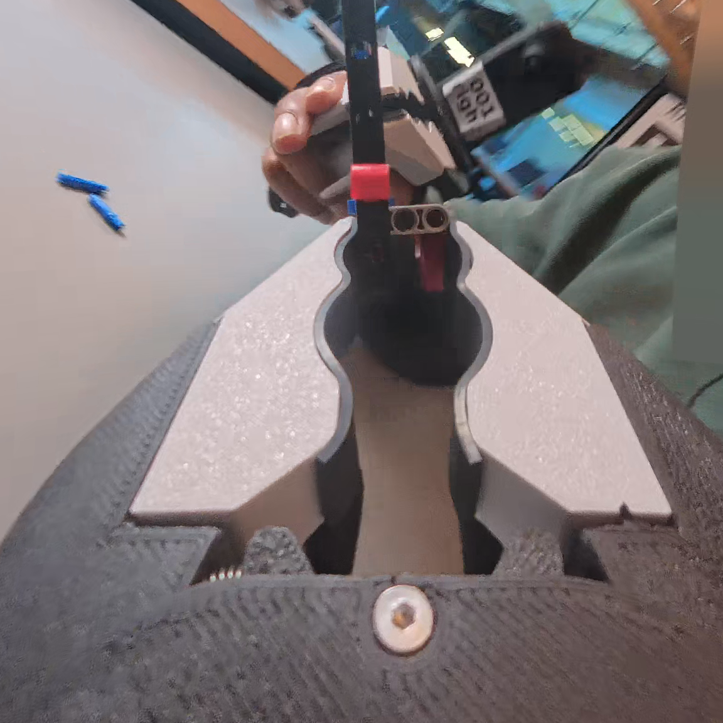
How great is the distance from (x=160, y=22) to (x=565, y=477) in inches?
28.52

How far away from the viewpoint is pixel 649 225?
32.0 centimetres

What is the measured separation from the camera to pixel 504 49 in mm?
257

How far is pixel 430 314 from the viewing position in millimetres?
448

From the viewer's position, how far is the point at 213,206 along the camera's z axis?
365 mm

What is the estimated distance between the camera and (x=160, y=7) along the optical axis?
0.567 m

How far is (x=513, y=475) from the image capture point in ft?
0.230

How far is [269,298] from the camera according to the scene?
0.337ft

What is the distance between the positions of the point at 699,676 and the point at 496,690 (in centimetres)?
1.9

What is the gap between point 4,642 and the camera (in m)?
0.061

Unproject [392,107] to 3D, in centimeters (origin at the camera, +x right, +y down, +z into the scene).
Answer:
(1.3, -10.2, 18.7)

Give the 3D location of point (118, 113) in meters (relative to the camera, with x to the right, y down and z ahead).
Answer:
(-0.177, -0.185, 0.363)

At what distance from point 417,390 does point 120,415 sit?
1.036 feet

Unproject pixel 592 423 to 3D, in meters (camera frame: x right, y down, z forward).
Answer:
(0.035, 0.009, 0.076)

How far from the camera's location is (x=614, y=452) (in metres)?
0.072
